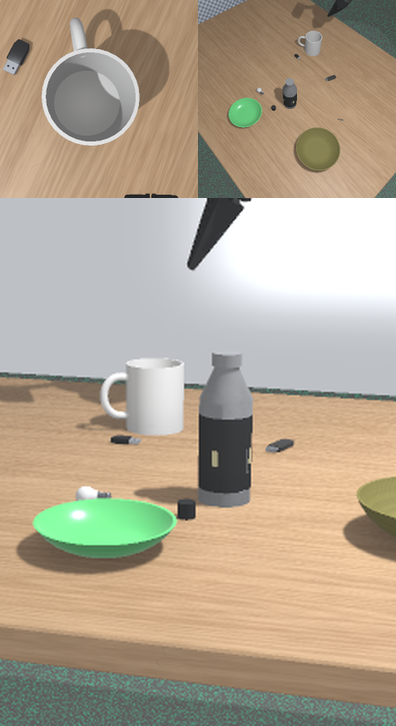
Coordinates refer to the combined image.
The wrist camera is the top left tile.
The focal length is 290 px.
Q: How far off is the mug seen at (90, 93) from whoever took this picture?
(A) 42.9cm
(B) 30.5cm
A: B
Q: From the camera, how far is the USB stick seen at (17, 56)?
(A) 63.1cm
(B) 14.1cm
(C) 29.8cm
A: C
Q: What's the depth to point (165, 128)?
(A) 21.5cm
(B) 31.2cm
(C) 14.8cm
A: B
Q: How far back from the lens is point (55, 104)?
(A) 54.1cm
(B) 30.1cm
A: B
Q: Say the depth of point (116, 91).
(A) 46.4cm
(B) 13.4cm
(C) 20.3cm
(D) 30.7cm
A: D
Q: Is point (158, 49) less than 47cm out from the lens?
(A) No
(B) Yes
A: B
